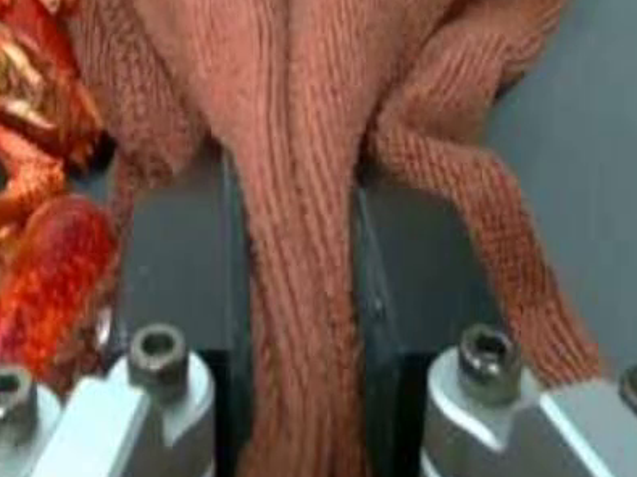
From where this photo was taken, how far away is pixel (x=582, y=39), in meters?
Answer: Around 0.191 m.
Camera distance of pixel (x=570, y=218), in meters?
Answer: Around 0.161 m.
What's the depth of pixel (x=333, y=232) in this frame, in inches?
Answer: Around 4.5 in.
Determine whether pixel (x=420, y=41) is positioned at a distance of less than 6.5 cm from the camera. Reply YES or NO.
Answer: NO.
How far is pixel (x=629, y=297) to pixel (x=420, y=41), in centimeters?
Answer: Around 5.0 cm.
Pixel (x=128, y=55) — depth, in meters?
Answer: Around 0.154 m.
